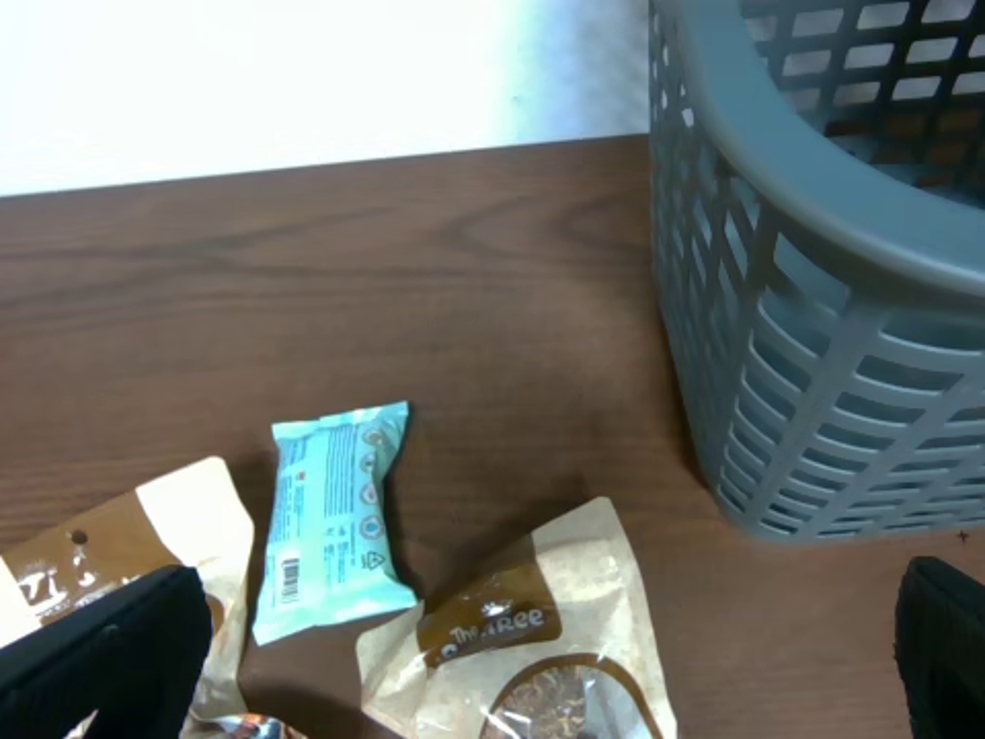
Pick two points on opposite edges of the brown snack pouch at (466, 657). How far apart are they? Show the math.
Physical size ≈ 14.6 cm
Edges: (364, 682), (647, 615)
Size in the image = √((647 − 364)² + (682 − 615)²) = 291 px
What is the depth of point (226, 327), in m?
0.48
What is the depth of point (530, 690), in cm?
29.7
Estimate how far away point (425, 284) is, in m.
0.50
